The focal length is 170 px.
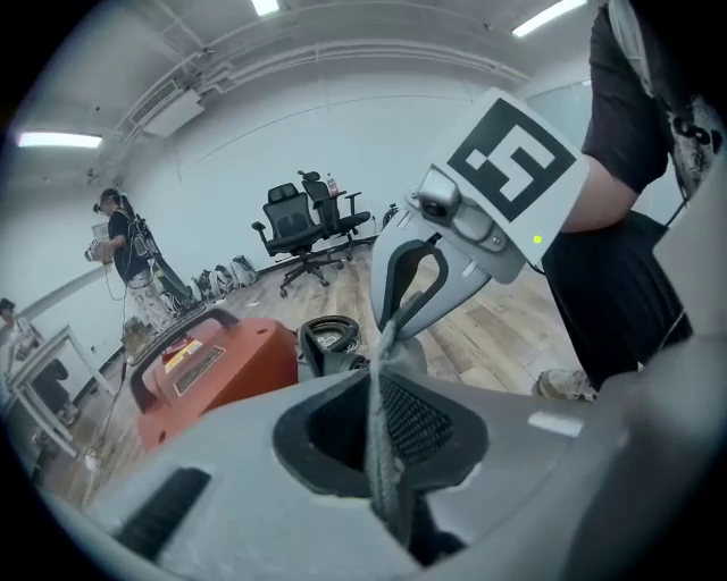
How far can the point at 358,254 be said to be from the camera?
2023 mm

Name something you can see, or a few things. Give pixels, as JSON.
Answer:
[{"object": "inlet", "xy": [329, 340]}, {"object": "bag", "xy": [387, 476]}]

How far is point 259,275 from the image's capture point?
241.3 cm

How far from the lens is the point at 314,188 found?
1813 millimetres

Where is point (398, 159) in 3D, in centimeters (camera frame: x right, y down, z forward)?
(41.8, -183.9, 215.3)

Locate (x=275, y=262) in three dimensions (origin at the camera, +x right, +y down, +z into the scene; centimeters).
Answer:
(-144.2, -35.3, 243.8)

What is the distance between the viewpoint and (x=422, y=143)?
2.090 meters

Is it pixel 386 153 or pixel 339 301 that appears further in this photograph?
pixel 386 153

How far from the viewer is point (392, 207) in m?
2.248

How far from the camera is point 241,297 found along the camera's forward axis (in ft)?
5.657

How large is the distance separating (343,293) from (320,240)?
154.9 cm

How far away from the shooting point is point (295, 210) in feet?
5.624

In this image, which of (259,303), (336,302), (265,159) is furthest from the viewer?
(265,159)

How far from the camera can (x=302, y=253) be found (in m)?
1.511

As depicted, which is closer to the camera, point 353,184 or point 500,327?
point 500,327

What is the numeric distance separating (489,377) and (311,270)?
1.468 m

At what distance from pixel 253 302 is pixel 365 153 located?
2353mm

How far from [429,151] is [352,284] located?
2452mm
